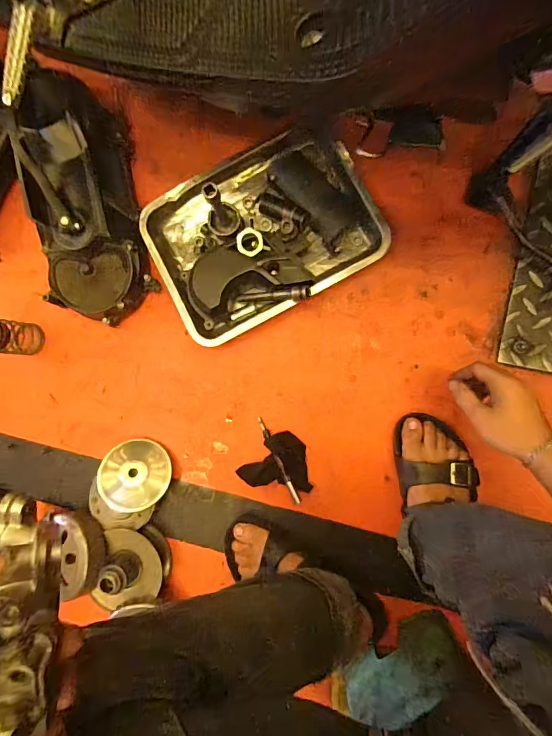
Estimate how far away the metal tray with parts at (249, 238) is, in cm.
60.6
